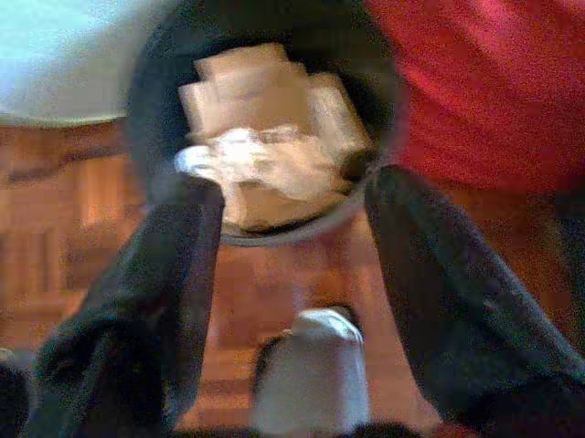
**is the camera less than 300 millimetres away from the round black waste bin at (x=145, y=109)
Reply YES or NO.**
NO.

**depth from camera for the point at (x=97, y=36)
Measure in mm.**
441 millimetres.

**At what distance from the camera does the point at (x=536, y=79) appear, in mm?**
292 millimetres.

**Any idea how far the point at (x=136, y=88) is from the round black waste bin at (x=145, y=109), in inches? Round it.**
1 inch.

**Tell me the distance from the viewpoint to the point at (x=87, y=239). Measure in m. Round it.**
0.71 metres.

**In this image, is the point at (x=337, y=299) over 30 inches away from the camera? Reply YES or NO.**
NO.

